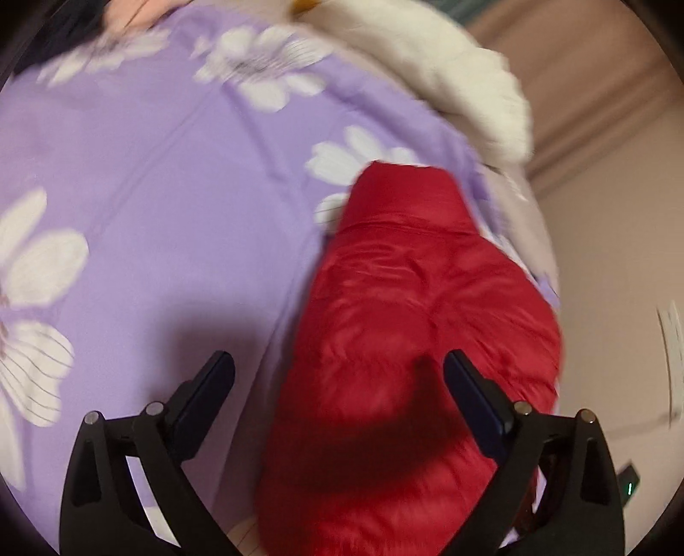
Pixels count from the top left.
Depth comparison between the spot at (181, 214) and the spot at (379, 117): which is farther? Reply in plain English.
I'd go with the spot at (379, 117).
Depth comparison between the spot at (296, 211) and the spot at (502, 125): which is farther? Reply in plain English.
I'd go with the spot at (502, 125).
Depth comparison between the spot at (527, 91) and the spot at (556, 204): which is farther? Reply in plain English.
I'd go with the spot at (556, 204).
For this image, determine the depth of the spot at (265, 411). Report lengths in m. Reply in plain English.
Roughly 0.163 meters from the viewpoint.
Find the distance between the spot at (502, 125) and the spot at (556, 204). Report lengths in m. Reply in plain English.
Approximately 1.021 meters.
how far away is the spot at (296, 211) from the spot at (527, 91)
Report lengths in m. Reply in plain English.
1.195 meters or so.
